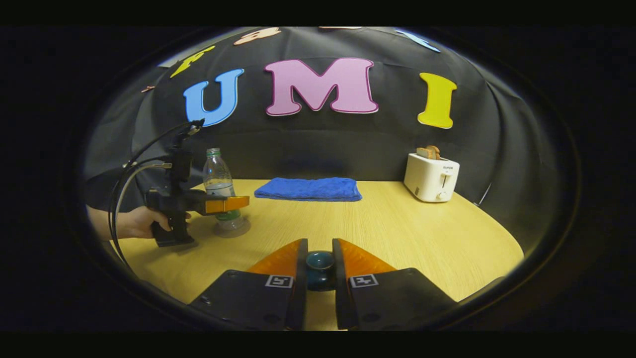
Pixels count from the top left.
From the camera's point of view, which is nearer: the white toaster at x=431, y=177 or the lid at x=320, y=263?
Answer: The lid
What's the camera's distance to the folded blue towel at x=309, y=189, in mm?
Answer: Around 556 millimeters
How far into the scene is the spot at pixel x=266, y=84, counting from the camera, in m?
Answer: Around 0.467 meters
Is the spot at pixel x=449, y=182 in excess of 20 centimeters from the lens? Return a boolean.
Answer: True
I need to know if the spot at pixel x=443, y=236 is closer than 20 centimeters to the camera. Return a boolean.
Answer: False
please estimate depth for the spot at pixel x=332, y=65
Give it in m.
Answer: Around 0.421 meters
